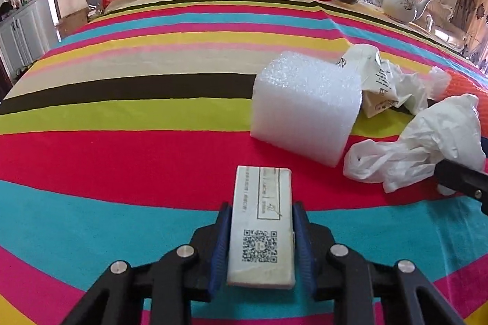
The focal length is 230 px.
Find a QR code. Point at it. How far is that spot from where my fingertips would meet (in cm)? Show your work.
Where the fingertips would meet: at (262, 212), depth: about 13.1 cm
QR code: at (260, 246), depth: about 10.1 cm
Forward = object depth - fingertip depth = 10.1 - 13.1 = -3.0 cm
Right of the fingertips: about -0.1 cm
Down from the fingertips: about 1.0 cm
Total distance = sqrt(forward^2 + right^2 + down^2) = sqrt((-3.0)^2 + (-0.1)^2 + 1.0^2) = 3.2 cm
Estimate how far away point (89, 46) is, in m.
0.280
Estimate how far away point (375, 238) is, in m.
0.126
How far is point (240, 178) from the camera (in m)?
0.124
